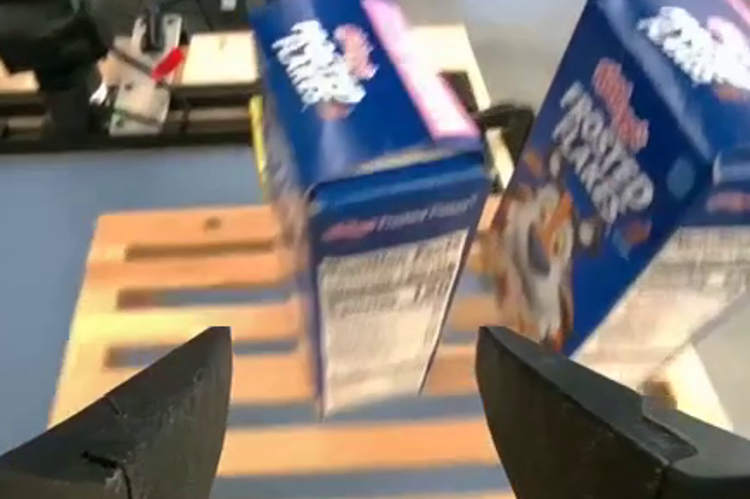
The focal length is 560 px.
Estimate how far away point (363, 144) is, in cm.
11.6
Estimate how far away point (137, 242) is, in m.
0.26
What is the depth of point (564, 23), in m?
2.16
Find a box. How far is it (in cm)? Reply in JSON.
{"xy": [692, 163], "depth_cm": 12.2}
